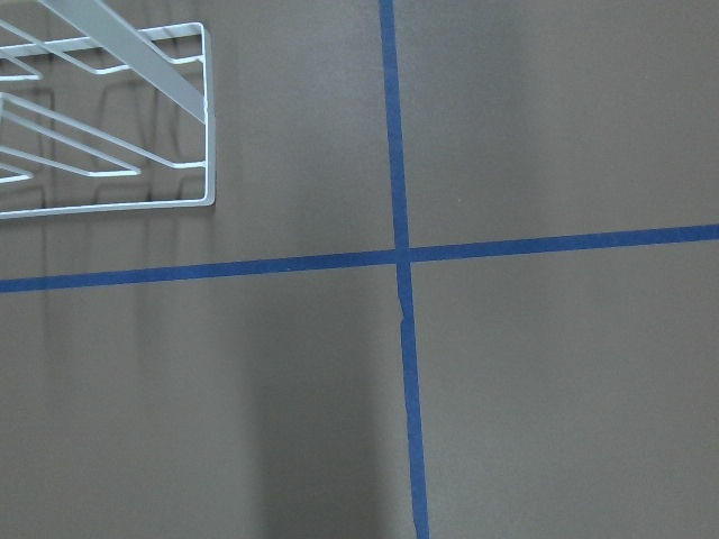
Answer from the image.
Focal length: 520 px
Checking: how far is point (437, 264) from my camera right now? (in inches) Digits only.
14.0
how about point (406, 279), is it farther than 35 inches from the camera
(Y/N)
N
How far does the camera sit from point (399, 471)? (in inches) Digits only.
13.8
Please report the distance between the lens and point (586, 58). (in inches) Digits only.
13.8
